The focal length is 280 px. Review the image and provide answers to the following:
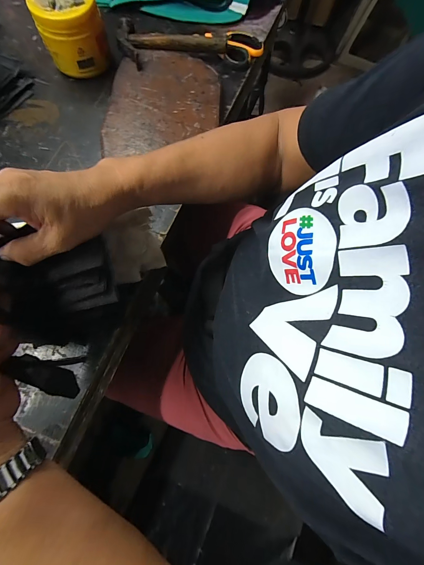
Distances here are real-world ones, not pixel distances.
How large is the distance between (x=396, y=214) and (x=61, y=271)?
25.1 centimetres

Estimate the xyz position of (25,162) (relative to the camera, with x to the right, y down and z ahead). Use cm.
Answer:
(-28.7, -18.5, 40.3)

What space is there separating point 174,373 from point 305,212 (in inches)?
12.71

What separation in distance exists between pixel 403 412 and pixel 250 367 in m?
0.105

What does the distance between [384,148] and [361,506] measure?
20.2cm

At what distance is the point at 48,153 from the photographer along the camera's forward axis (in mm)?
407

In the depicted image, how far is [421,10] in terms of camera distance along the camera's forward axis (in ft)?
3.924

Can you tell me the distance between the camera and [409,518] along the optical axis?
0.130m

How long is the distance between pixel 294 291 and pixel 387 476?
5.02 inches

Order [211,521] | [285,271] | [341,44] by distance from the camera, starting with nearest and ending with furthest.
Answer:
[285,271] < [211,521] < [341,44]

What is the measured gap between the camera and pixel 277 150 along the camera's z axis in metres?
0.295

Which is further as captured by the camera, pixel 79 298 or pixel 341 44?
pixel 341 44

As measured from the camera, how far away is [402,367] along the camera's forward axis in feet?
0.480

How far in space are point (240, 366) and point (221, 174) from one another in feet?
0.620

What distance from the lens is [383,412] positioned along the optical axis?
0.479 ft

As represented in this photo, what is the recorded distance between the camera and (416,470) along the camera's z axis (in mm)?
130

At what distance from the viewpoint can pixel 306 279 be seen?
22.2 cm

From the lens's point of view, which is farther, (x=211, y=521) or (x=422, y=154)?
(x=211, y=521)

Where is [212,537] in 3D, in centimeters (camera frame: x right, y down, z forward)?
(-0.1, 43.1, 49.9)

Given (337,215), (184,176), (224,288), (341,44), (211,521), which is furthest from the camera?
(341,44)

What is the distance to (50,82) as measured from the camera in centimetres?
44.3

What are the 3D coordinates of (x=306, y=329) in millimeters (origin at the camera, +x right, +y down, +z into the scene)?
(66, 32, 200)

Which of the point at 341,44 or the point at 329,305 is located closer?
the point at 329,305
